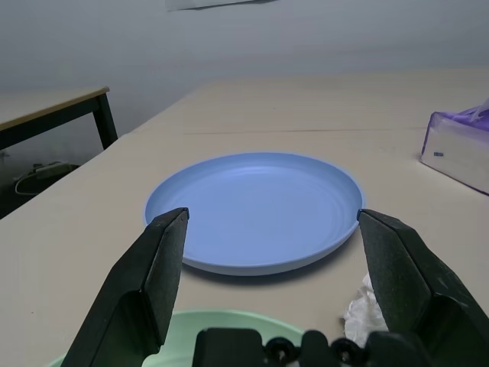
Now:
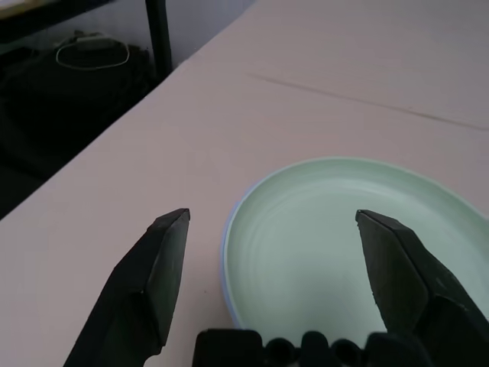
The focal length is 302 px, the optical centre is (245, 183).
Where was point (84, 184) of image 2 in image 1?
[38, 211]
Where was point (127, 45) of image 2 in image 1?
hidden
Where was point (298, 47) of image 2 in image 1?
[214, 112]
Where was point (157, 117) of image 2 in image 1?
[100, 166]
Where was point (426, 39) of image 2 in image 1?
[311, 92]
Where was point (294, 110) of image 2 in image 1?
[211, 142]
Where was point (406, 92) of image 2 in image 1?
[297, 119]
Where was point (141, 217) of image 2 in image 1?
[87, 218]
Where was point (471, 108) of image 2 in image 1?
[344, 119]
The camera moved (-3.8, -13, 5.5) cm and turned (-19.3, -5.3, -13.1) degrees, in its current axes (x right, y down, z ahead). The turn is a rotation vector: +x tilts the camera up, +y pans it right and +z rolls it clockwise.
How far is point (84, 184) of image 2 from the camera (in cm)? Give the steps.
Match in image 1: (38, 211)
Lens distortion: small
Without the rotation = (38, 211) rotated by (19.3, 5.3, 13.1) degrees = (78, 65)
Disparity in y = 65 − 184 = -119 px
Pixels from centre = 65 − 183 = -118 px
Depth = (focal length × move down − pixels from centre × move ahead) ÷ disparity = (302 × (-13) − (-118) × 5.5) ÷ (-119) = (-3926 − (-649)) ÷ (-119) = -3277 ÷ (-119) = 27.5 cm
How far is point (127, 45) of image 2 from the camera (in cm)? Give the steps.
Match in image 1: hidden, so can't triangulate
Depth by eye ≈ 165.1 cm
